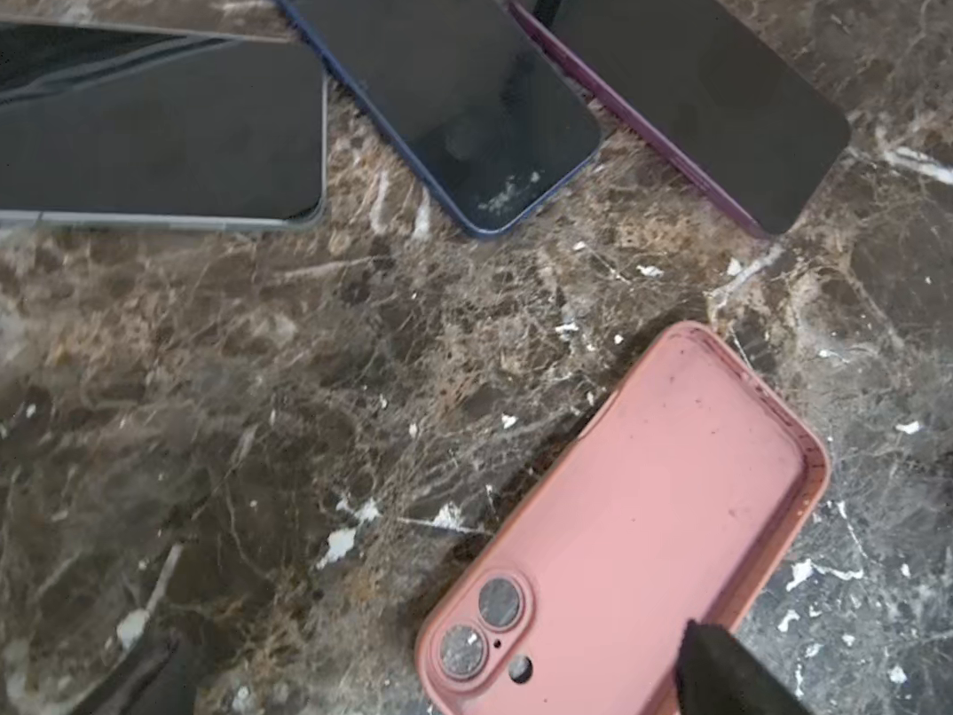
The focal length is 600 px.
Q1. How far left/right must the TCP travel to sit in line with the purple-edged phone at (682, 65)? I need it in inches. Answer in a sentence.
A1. Lining my fingers up with the purple-edged phone at (682, 65) takes a sideways move of 4 inches right.

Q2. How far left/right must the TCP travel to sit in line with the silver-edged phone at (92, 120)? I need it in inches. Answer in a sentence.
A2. Lining my fingers up with the silver-edged phone at (92, 120) takes a sideways move of 5 inches left.

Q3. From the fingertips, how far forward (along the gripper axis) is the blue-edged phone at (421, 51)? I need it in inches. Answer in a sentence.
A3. Along where the gripper points, the separation between its tips and the blue-edged phone at (421, 51) is 7 inches.

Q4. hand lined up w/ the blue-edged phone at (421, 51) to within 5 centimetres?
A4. No

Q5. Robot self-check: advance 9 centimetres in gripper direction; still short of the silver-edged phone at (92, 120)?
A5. Yes

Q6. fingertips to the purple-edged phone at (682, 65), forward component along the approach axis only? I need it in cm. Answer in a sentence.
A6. The fingertips would come level with the purple-edged phone at (682, 65) after a forward move of 20 centimetres.

